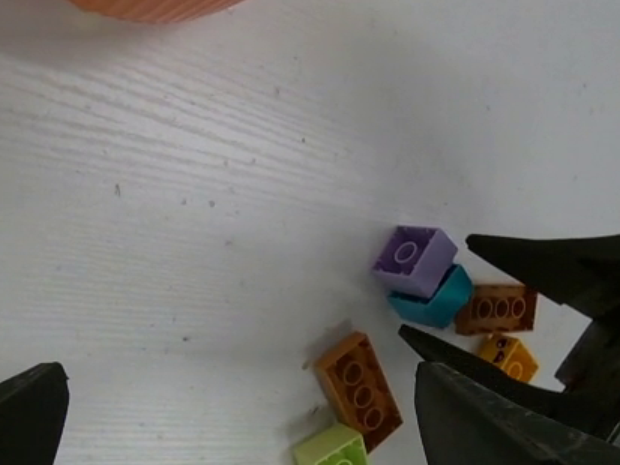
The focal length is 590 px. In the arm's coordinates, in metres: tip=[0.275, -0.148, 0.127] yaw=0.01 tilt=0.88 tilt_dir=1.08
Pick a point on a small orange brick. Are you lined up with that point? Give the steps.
Small orange brick: at (509, 356)
Going straight down, the gripper lands at: (107, 315)
Error right in the image ≈ 0.241 m
Error up in the image ≈ -0.043 m
Image right, in the arm's axes = (cos(yaw), sin(yaw)) = (cos(0.01), sin(0.01)) = (1.000, 0.010)
Image up, in the arm's axes = (-sin(yaw), cos(yaw)) = (-0.010, 1.000)
Move = error right × image right + error up × image up = 0.241 × (1.000, 0.010) + (-0.043) × (-0.010, 1.000) = (0.241, -0.041) m
Goal = tip + move = (0.275, -0.148) + (0.241, -0.041) = (0.516, -0.189) m
Distance to move = √(0.241² + (-0.041)²) = 0.244 m
Lined up (within 0.02 m)? 0.244 ≥ 0.02, so no
